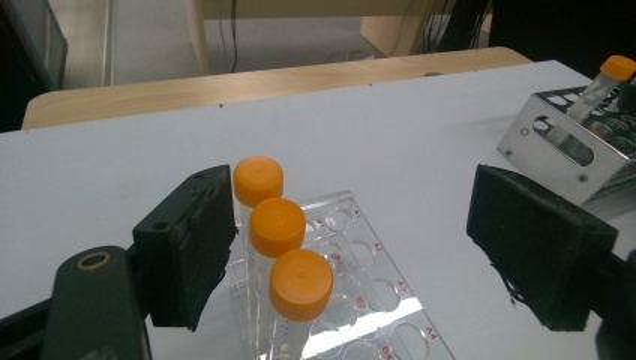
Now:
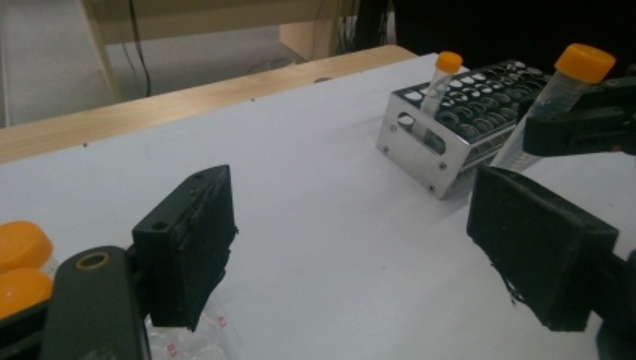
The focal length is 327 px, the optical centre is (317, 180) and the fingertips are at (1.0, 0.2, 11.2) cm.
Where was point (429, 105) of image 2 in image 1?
[579, 112]
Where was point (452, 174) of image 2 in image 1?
[594, 188]
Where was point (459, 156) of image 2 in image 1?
[610, 170]
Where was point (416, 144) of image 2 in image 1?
[551, 152]
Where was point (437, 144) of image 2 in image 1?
[580, 154]
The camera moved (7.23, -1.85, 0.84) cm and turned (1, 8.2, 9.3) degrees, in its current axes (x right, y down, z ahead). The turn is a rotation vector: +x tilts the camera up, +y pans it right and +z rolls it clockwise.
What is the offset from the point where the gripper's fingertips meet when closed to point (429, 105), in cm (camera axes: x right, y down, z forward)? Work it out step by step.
Match in image 1: (579, 112)
Lens distortion: small
With the camera's turn undone = (579, 112) rotated by (-1, -8.2, -9.3) degrees = (497, 90)
Shift in x = 497 − 429 = 68 px
Pixels from centre = 497 − 317 = 180 px
Depth = (focal length × move right − pixels from centre × move ahead) ÷ shift = (327 × 7.23 − 180 × 0.84) ÷ 68 = (2364.21 − 151.2) ÷ 68 = 2213.01 ÷ 68 = 32.5 cm
Right of the camera = (x − centre x) × depth ÷ focal length = (429 − 317) × 32.5 ÷ 327 = 11.1 cm
Down from the camera = (y − centre y) × depth ÷ focal length = (105 − 180) × 32.5 ÷ 327 = -7.5 cm
Offset = (right, down, depth) − fingertips = (11.1, -7.5, 32.5) − (1.0, 0.2, 11.2) = (10.1, -7.7, 21.3) cm
Between the fingers? no
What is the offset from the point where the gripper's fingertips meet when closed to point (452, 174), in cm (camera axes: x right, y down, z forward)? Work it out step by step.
Match in image 1: (594, 188)
Lens distortion: small
With the camera's turn undone = (594, 188) rotated by (-1, -8.2, -9.3) degrees = (520, 156)
Shift in x = 520 − 452 = 68 px
Pixels from centre = 520 − 317 = 203 px
Depth = (focal length × move right − pixels from centre × move ahead) ÷ shift = (327 × 7.23 − 203 × 0.84) ÷ 68 = (2364.21 − 170.52) ÷ 68 = 2193.69 ÷ 68 = 32.3 cm
Right of the camera = (x − centre x) × depth ÷ focal length = (452 − 317) × 32.3 ÷ 327 = 13.3 cm
Down from the camera = (y − centre y) × depth ÷ focal length = (174 − 180) × 32.3 ÷ 327 = -0.6 cm
Offset = (right, down, depth) − fingertips = (13.3, -0.6, 32.3) − (1.0, 0.2, 11.2) = (12.3, -0.8, 21.1) cm
Between the fingers? no
